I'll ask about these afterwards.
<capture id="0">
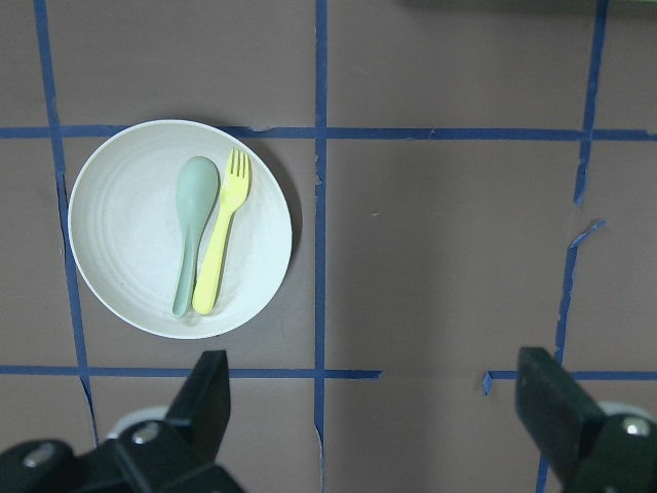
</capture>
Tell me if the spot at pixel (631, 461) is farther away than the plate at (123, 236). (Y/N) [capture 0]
N
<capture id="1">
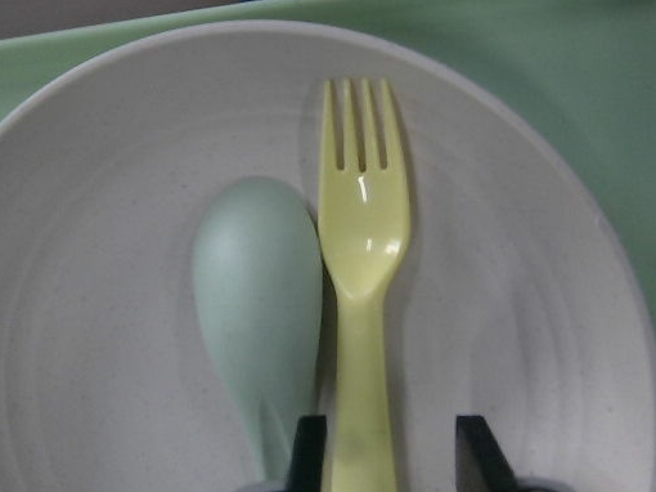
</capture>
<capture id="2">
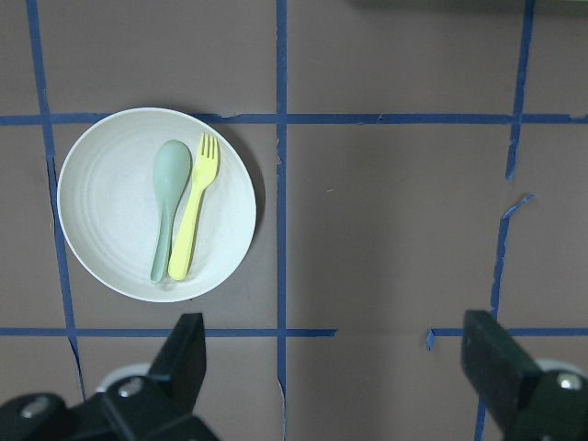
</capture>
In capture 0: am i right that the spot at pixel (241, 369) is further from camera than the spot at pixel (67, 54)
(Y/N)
Y
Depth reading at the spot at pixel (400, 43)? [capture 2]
The spot at pixel (400, 43) has a depth from the camera of 16.4 inches.
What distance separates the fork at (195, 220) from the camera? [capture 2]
By my estimate, the fork at (195, 220) is 17.6 inches from the camera.
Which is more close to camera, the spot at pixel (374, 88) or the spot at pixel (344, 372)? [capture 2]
Between the spot at pixel (374, 88) and the spot at pixel (344, 372), the one closer to the camera is the spot at pixel (374, 88).
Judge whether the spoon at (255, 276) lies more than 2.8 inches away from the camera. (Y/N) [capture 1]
Y
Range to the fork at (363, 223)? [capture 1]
The fork at (363, 223) sits 6.4 inches from the camera.
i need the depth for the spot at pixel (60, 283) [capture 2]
By my estimate, the spot at pixel (60, 283) is 18.6 inches from the camera.
